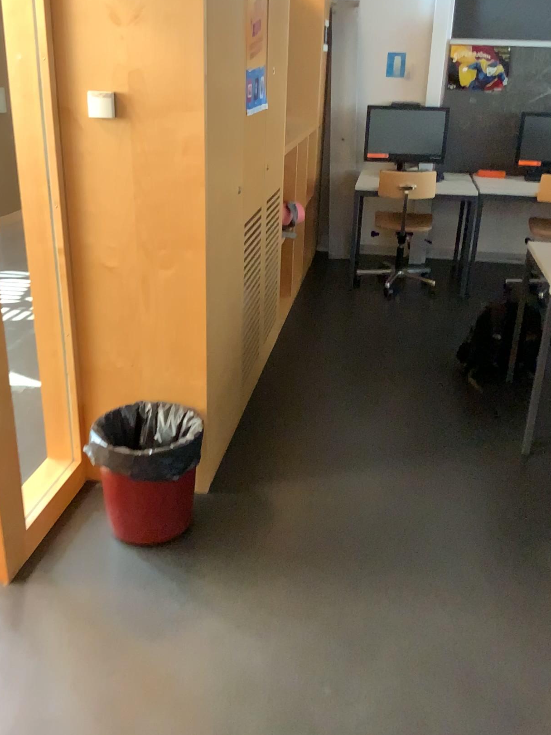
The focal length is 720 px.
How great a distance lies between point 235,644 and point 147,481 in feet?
1.79

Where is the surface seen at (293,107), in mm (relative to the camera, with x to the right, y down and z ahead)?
(100, -1453, 3982)

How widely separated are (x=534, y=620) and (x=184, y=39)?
200 centimetres

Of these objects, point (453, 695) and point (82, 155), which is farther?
point (82, 155)

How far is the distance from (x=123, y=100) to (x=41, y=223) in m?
0.49

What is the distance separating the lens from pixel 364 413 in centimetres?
343

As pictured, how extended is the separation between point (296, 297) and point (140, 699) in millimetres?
3329

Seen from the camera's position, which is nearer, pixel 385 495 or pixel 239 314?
pixel 385 495

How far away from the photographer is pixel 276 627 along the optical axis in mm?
2146

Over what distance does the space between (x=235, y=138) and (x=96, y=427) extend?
3.78 feet

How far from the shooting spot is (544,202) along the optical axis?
468 cm

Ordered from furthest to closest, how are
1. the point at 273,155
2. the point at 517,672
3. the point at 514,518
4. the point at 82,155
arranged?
the point at 273,155 > the point at 514,518 > the point at 82,155 > the point at 517,672

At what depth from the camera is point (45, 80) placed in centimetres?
217

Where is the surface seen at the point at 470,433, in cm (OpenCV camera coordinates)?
(88, 30, 329)

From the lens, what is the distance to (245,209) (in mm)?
2861

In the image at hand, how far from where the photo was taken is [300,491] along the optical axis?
280cm

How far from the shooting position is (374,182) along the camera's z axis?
4.82 metres

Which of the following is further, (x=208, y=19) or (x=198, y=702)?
(x=208, y=19)

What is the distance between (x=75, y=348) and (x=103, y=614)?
89cm

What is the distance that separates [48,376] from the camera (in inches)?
102

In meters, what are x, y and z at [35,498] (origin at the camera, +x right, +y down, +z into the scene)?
(-0.84, 0.46, 2.54)

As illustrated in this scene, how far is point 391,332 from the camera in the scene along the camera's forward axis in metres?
4.50

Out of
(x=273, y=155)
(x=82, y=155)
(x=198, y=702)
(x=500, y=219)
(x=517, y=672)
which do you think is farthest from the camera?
(x=500, y=219)
